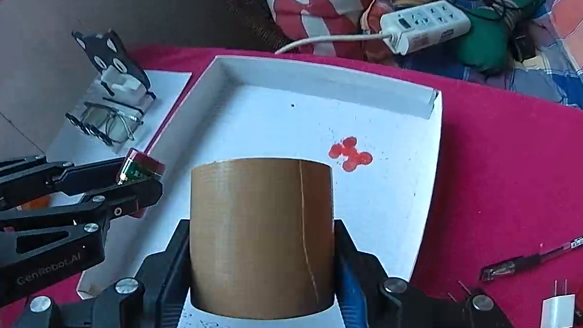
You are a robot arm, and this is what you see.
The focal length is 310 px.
Width-wise, the brown tape roll comes in at 4.4 centimeters.
The brown tape roll lies at roughly 7.8 centimeters from the camera.
The red can lies at roughly 18.8 centimeters from the camera.
